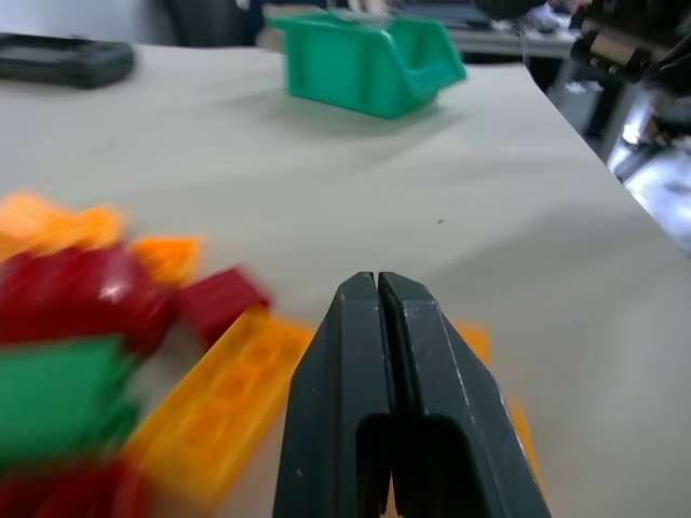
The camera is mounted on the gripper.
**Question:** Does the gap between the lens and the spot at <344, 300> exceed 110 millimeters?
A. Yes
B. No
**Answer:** B

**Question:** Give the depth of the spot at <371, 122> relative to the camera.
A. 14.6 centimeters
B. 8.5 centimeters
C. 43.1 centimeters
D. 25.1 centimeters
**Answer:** C

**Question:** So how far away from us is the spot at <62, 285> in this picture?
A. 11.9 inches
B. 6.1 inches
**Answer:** B

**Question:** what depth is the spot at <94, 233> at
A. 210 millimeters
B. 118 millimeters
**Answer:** A

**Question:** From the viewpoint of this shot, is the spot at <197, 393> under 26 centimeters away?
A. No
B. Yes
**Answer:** B

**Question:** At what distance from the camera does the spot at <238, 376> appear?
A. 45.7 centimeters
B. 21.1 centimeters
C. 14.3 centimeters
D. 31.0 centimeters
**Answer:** C

